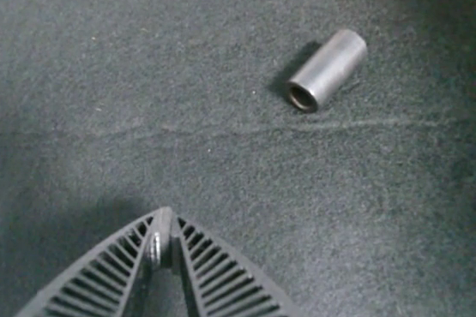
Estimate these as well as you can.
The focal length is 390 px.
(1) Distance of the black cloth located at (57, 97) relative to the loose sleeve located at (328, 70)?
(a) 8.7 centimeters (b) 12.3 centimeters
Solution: b
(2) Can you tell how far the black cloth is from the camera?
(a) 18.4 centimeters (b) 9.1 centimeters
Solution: a
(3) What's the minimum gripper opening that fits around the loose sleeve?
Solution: 1.8 centimeters
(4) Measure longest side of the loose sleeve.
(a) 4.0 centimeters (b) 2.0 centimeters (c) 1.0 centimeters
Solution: a
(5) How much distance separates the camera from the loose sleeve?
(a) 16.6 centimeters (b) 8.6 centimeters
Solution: a
